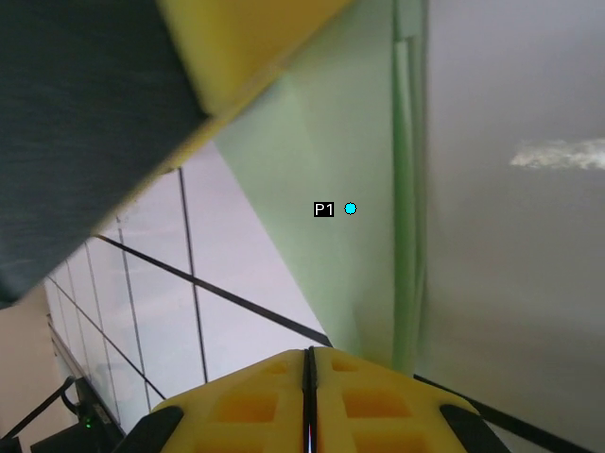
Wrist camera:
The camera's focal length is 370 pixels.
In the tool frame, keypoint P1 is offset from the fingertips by 1.1 centimeters right, 3.3 centimeters up and 2.4 centimeters forward.
